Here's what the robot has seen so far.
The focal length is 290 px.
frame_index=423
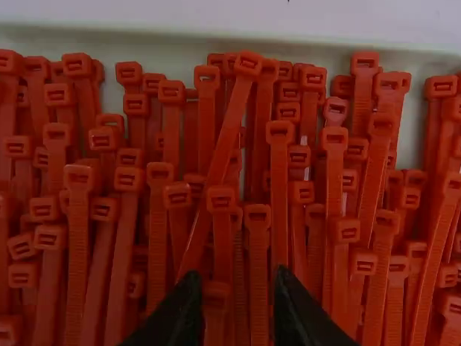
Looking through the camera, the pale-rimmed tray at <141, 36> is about 11.2 cm away.
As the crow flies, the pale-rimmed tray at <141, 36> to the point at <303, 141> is 7.4 cm.
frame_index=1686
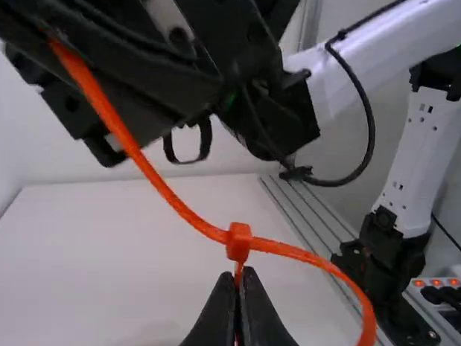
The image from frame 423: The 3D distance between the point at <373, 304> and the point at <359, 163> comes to 5.1 cm.
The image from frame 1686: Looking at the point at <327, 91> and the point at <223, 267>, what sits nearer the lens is the point at <327, 91>.
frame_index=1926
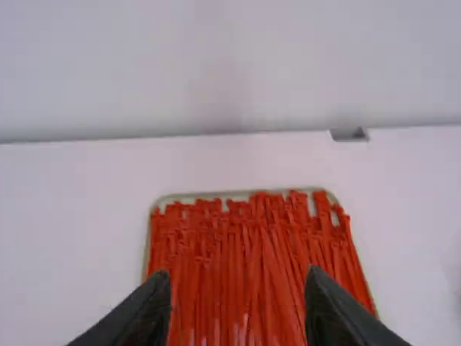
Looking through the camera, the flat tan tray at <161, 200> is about 40.9 cm away.
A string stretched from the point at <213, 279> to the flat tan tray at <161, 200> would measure 13.9 cm.
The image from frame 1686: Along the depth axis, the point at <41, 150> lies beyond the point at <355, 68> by 54.9 cm.
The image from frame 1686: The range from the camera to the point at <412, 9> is 24.7 cm.
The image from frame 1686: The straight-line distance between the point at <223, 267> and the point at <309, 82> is 44.0 cm.
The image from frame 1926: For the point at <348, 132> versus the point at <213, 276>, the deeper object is the point at <348, 132>.
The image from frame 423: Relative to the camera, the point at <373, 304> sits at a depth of 10.2 cm.
